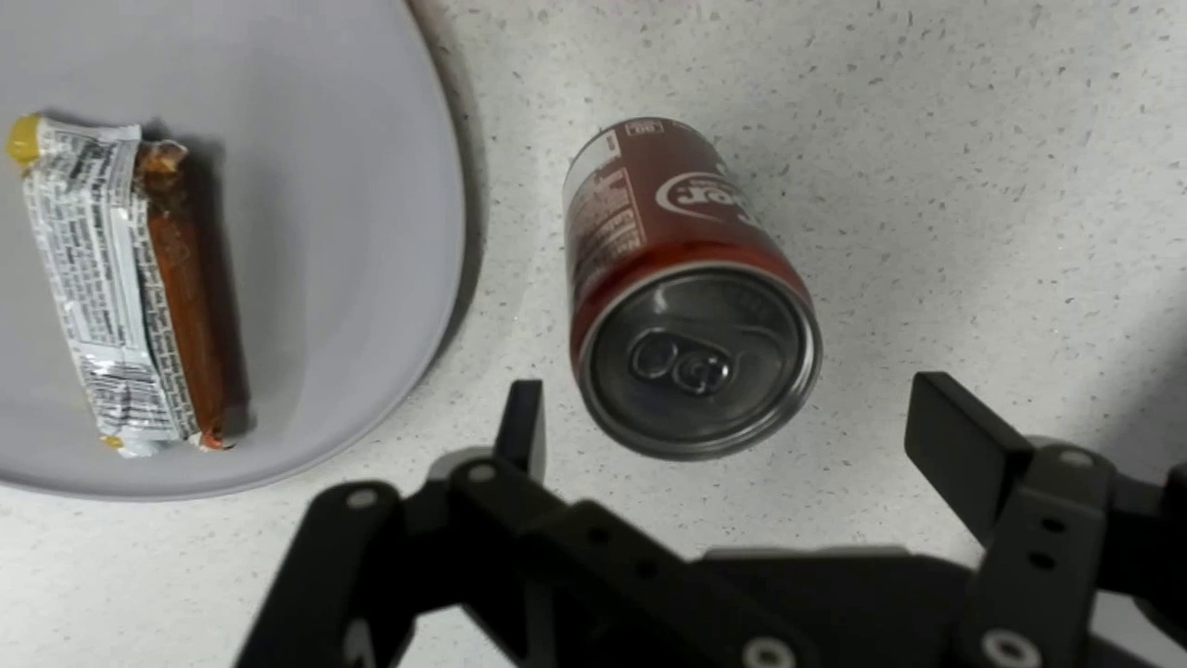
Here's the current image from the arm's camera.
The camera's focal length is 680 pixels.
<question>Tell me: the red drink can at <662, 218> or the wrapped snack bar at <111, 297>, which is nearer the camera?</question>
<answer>the red drink can</answer>
